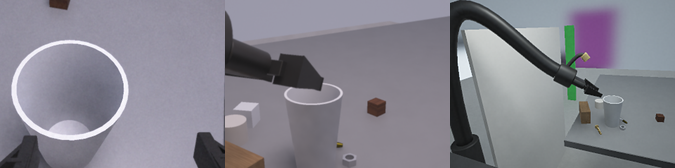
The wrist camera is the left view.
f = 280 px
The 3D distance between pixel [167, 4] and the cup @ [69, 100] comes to 23.3 cm.
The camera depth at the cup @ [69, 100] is 26.0 cm.
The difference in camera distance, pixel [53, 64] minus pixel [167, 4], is -19.5 cm.
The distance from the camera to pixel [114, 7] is 39.1 cm.
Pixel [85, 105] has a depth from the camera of 26.2 cm.
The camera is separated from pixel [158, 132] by 29.9 cm.
